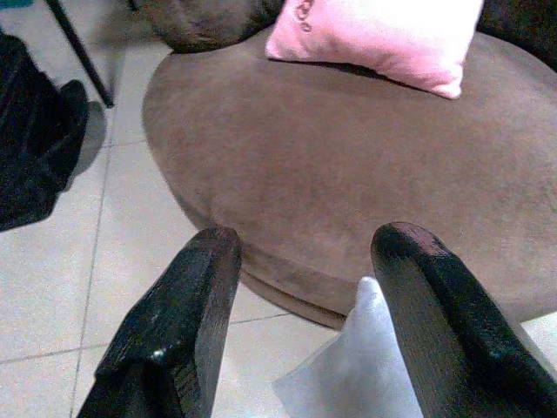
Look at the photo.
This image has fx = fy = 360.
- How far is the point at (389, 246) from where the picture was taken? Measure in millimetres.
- Somewhere near 94 millimetres.
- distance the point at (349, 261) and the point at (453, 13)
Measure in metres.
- Around 0.341 metres.
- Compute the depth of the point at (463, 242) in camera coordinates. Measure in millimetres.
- The depth is 392 millimetres.
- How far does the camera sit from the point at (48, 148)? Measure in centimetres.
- That's 90.0 centimetres.
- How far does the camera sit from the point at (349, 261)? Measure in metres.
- Close to 0.408 metres.
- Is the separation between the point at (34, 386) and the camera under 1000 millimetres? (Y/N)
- Y
